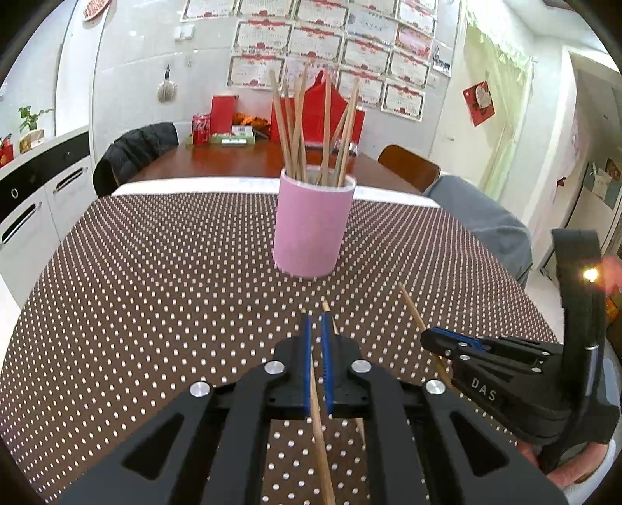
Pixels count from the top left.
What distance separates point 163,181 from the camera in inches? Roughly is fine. 17 in
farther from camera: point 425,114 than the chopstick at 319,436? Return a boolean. True
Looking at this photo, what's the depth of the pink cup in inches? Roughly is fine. 10 in
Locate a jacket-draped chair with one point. 136,148
